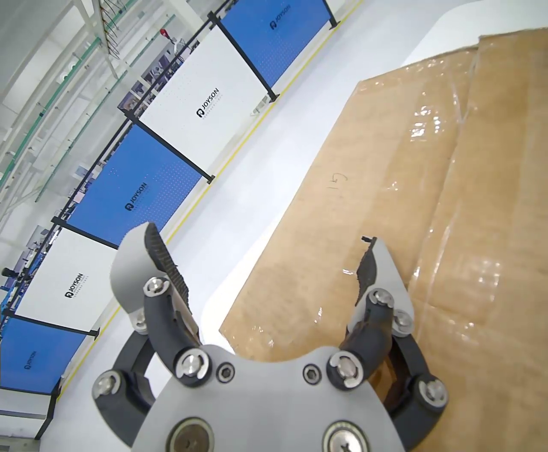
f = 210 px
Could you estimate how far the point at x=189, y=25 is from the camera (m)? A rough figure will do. 2.23 m.
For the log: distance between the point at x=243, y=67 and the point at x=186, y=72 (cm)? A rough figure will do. 73 cm.
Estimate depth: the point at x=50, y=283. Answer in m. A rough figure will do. 2.30 m.
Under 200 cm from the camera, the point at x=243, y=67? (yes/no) No.
